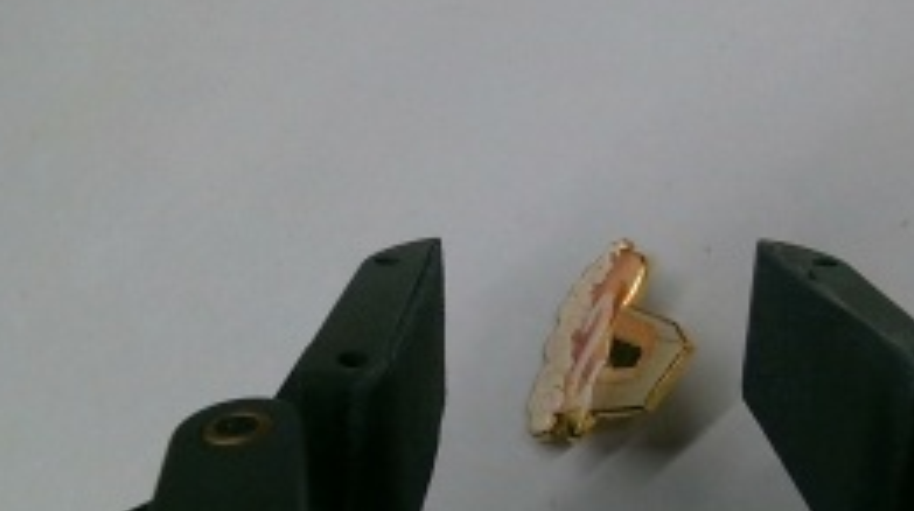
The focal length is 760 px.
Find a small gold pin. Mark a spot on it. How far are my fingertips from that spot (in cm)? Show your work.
Where the fingertips would meet: pixel (619, 337), depth: about 11.2 cm
Small gold pin: pixel (618, 351), depth: about 12.9 cm
Forward = object depth - fingertip depth = 12.9 - 11.2 = 1.7 cm
Right of the fingertips: about 0.1 cm
Down from the fingertips: about 0.3 cm
Distance = sqrt(forward^2 + right^2 + down^2) = sqrt(1.7^2 + 0.1^2 + 0.3^2) = 1.7 cm
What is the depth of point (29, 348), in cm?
18.7
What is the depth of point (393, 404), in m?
0.08
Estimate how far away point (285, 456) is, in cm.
6.7
